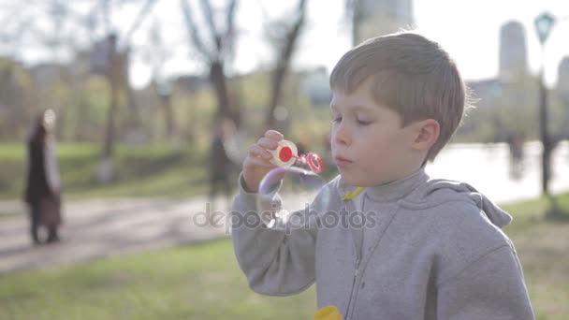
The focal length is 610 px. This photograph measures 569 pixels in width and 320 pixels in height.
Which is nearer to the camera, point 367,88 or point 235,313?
point 367,88

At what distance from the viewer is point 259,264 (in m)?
1.78

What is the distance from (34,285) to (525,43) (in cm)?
1397

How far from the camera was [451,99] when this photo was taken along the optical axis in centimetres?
148

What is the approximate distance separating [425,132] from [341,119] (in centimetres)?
21

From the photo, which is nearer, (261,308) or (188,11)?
(261,308)

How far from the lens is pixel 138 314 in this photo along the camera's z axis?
4.71m

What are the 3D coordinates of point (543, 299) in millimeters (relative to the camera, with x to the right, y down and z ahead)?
(2104, 1138, 4926)

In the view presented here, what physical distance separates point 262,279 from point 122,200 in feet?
48.7

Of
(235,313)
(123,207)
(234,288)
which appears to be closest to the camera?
(235,313)

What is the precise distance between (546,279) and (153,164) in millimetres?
21379

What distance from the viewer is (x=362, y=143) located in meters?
1.43

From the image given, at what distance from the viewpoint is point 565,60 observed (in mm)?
15180

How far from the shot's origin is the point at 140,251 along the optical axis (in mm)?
7957

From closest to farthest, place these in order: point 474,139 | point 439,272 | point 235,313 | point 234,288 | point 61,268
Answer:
point 439,272 < point 235,313 < point 234,288 < point 61,268 < point 474,139

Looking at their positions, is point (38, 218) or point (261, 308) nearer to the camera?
point (261, 308)

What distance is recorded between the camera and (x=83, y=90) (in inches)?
1679

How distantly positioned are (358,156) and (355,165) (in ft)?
0.08

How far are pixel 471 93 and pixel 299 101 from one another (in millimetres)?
37878

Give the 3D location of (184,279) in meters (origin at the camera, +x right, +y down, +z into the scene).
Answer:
(-0.99, 1.18, 6.01)

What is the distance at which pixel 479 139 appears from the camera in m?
43.1

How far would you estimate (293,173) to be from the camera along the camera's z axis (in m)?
1.82

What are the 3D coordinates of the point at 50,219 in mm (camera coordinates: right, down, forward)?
(-3335, 846, 8617)
